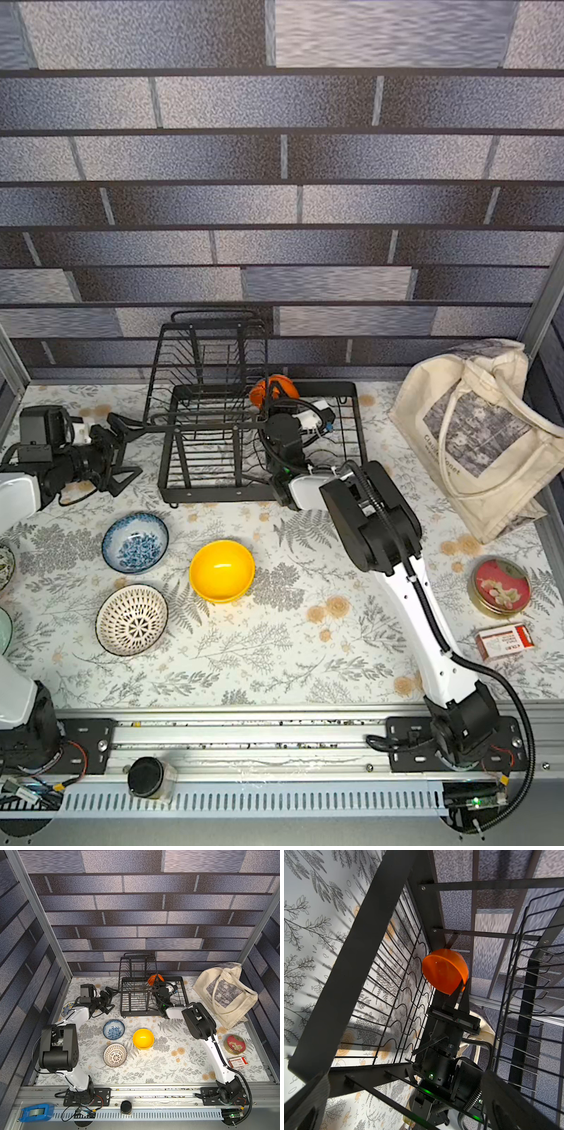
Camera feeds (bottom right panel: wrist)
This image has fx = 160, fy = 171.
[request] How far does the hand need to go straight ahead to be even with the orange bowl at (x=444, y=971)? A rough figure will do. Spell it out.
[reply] Twenty-eight centimetres
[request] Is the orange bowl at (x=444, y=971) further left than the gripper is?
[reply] No
